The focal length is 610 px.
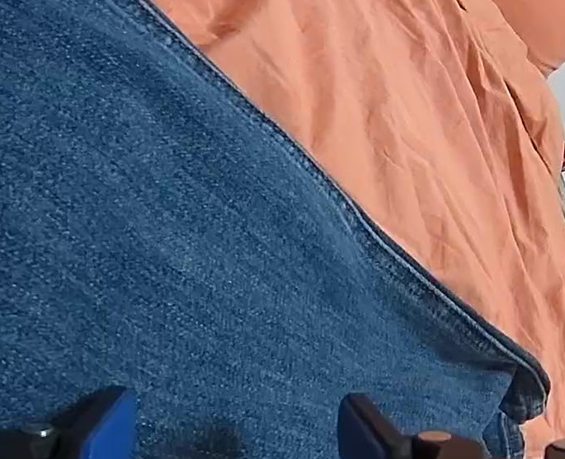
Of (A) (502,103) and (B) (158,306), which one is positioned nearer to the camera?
(B) (158,306)

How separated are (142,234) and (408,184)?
0.224m

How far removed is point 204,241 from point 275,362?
0.051 m

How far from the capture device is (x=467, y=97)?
57.8 centimetres

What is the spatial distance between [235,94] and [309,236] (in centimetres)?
6.8

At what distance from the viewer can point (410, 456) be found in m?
0.098

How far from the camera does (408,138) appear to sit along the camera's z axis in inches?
16.36

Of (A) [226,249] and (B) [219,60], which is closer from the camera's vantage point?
(A) [226,249]

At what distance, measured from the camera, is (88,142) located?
7.17 inches

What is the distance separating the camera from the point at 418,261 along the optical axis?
1.056 ft

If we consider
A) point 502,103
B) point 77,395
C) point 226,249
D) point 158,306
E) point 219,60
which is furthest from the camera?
point 502,103

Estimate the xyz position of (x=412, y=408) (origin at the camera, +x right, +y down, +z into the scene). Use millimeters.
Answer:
(63, 85, 284)

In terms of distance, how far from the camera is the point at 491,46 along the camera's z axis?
0.907m

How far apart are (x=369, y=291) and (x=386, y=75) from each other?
210 millimetres

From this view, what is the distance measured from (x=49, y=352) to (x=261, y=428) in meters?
0.085

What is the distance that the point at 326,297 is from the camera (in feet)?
0.858

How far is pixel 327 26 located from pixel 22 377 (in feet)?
0.975

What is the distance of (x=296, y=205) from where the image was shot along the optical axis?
0.268 metres

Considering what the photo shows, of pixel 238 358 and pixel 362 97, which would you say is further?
pixel 362 97

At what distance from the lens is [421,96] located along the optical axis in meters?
0.491

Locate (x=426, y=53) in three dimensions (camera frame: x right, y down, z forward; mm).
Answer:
(129, -158, 526)

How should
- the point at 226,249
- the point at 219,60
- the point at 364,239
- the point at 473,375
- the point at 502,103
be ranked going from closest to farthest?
the point at 226,249, the point at 219,60, the point at 364,239, the point at 473,375, the point at 502,103

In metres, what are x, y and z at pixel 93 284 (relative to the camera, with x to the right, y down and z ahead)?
(-0.052, 0.015, 0.165)
